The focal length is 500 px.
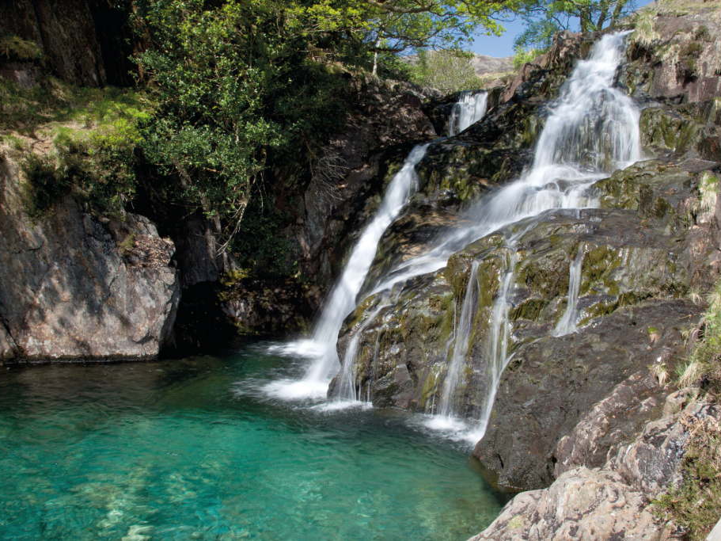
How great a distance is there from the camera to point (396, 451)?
251 inches

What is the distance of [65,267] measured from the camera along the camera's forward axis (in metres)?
9.97

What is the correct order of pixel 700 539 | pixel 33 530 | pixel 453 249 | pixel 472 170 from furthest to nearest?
pixel 472 170 → pixel 453 249 → pixel 33 530 → pixel 700 539

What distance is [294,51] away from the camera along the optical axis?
12.6 metres

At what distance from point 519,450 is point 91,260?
8.77m

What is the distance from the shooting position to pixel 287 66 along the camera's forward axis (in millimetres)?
12750

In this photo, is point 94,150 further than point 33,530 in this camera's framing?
Yes

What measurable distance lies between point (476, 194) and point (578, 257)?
4035 mm

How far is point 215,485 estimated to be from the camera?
18.7 feet

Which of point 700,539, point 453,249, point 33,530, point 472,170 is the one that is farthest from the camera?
point 472,170

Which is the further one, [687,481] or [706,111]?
[706,111]

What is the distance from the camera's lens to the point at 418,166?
40.4 ft

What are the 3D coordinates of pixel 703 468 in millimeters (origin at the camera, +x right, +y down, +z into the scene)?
(2482, 1432, 3542)

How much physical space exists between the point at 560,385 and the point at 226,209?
8849 mm

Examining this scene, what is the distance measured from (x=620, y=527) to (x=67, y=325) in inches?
397

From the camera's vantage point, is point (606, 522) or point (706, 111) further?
point (706, 111)

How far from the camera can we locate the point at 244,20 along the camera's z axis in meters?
11.7

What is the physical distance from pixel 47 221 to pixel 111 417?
4617 millimetres

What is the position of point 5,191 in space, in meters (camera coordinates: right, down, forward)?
(-6.77, -1.51, 9.69)

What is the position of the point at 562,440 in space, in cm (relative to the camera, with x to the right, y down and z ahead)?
(204, 172, 498)

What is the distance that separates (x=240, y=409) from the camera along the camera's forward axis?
788 cm

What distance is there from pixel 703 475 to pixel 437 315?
179 inches

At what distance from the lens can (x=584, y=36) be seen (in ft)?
46.6
